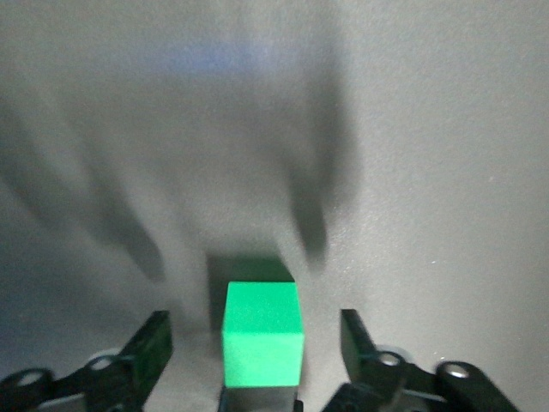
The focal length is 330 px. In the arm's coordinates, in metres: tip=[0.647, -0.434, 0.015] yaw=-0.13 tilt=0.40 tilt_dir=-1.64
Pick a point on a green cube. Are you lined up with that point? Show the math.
Green cube: pixel (263, 336)
Going straight down, the gripper lands at: (256, 335)
Gap right in the image ≈ 0.005 m
Gap up in the image ≈ 0.027 m
Image right, in the arm's axes = (cos(yaw), sin(yaw)) = (cos(-0.13), sin(-0.13)) = (0.992, -0.130)
Image up, in the arm's axes = (-sin(yaw), cos(yaw)) = (0.130, 0.992)
Move = gap right · image right + gap up · image up = 0.005 · (0.992, -0.130) + 0.027 · (0.130, 0.992) = (0.008, 0.026) m
Target = tip + move = (0.647, -0.434) + (0.008, 0.026) = (0.655, -0.408) m
Length of the move = √(0.008² + 0.026²) = 0.027 m
Lined up (within 0.02 m)? 0.027 ≥ 0.02, so no
